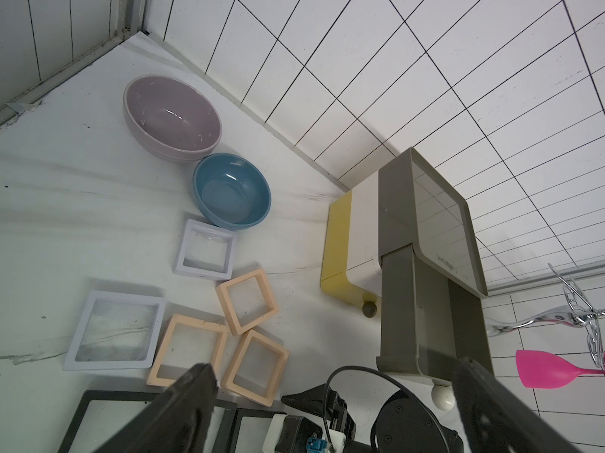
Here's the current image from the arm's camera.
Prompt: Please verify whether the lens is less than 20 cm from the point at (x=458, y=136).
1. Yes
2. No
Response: 2. No

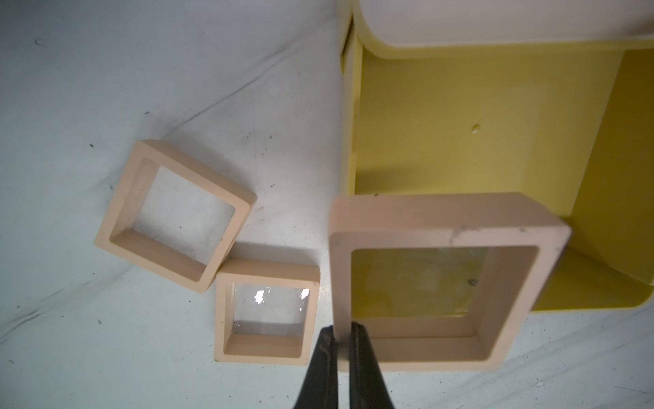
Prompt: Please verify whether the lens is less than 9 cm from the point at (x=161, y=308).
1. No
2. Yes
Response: 1. No

